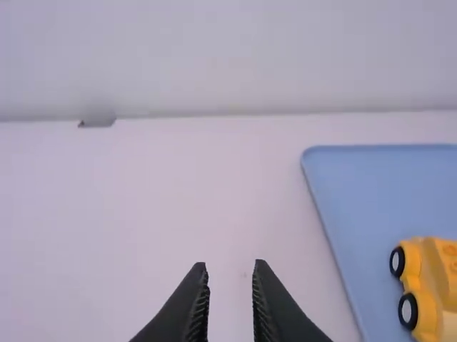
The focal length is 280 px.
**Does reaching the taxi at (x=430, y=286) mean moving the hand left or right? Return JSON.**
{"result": "right"}

